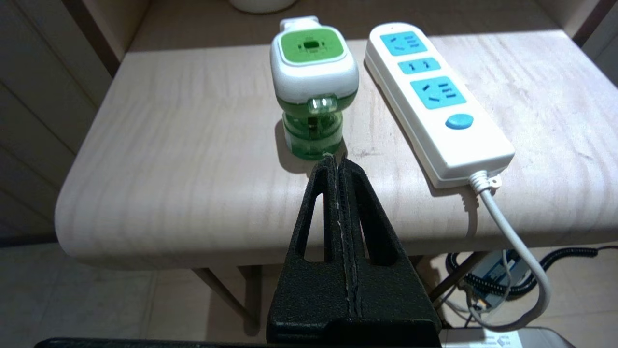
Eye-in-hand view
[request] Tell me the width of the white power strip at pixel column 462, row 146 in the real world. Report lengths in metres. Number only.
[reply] 0.057
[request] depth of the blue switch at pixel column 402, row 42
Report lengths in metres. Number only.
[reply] 0.271
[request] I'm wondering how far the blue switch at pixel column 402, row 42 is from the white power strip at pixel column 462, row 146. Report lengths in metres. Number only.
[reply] 0.117
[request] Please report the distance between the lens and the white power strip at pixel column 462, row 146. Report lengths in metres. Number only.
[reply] 0.208
